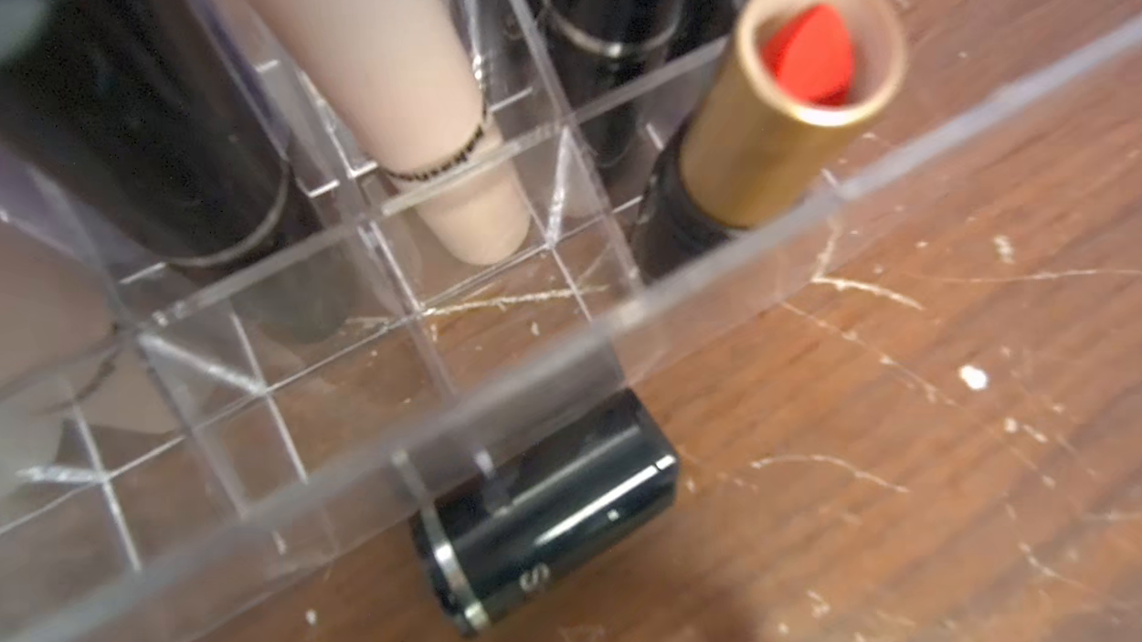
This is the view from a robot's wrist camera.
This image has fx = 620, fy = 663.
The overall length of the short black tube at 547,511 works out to 4.2 centimetres.
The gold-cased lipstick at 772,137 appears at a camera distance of 6.7 centimetres.
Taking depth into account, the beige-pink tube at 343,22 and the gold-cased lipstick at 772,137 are 4.8 centimetres apart.
